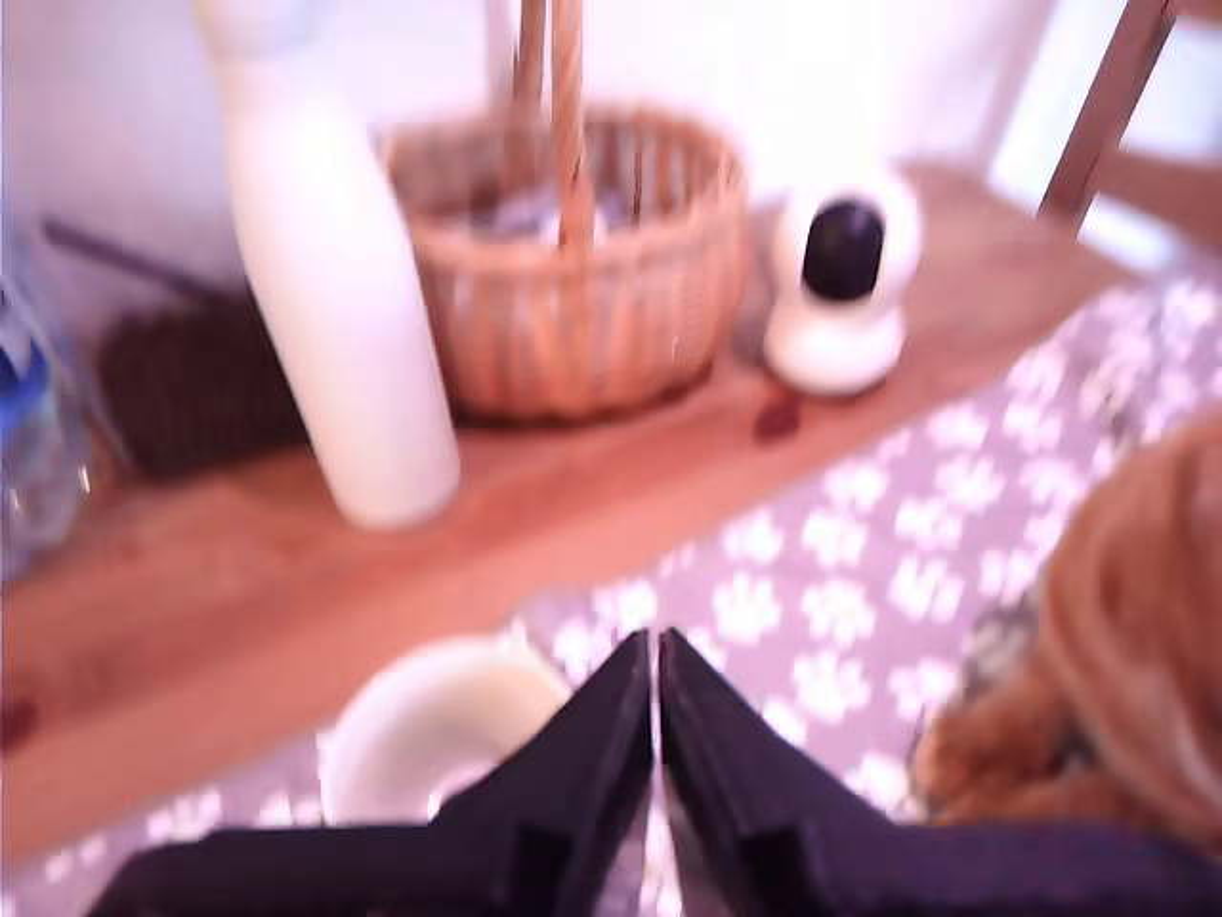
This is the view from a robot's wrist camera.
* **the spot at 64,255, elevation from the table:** 94 millimetres
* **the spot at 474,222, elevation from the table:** 79 millimetres
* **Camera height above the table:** 324 millimetres
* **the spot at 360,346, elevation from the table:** 112 millimetres
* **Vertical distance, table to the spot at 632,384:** 34 millimetres
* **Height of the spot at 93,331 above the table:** 45 millimetres
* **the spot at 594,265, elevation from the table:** 115 millimetres
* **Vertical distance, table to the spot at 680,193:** 80 millimetres
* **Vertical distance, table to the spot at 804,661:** 0 millimetres
